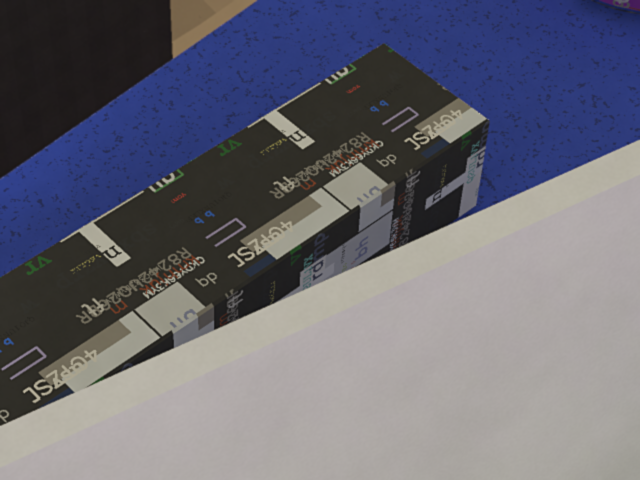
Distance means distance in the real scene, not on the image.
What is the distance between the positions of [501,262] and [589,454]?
9.5 cm

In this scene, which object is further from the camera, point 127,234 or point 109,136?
point 109,136

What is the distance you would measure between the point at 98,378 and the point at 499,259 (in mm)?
163

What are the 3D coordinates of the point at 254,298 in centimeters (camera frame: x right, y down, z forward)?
(-1.8, 1.6, 43.3)

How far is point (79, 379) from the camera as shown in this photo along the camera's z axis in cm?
40.2

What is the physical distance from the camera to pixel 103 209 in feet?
1.616

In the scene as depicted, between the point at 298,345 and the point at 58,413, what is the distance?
0.131ft

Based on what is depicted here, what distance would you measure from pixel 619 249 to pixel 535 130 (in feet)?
0.774

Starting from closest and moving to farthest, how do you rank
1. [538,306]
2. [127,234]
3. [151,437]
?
1. [151,437]
2. [538,306]
3. [127,234]

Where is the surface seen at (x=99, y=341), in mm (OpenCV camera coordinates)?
(-57, 26, 410)

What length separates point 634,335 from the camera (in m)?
0.320

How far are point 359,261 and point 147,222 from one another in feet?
0.217

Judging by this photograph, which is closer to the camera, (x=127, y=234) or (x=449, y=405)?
(x=449, y=405)

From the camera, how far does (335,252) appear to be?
45.1cm

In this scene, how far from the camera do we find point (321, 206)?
44.4 cm

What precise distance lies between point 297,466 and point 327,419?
0.012 meters

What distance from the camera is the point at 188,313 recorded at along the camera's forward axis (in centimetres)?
41.7

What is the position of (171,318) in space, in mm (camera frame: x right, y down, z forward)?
(-39, 21, 416)

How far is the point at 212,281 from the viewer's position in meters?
0.425

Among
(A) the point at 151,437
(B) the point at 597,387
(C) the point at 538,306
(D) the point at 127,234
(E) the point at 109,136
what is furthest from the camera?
(E) the point at 109,136

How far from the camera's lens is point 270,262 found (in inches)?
16.93

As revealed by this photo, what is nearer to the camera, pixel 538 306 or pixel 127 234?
pixel 538 306

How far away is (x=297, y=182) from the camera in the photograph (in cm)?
45.0
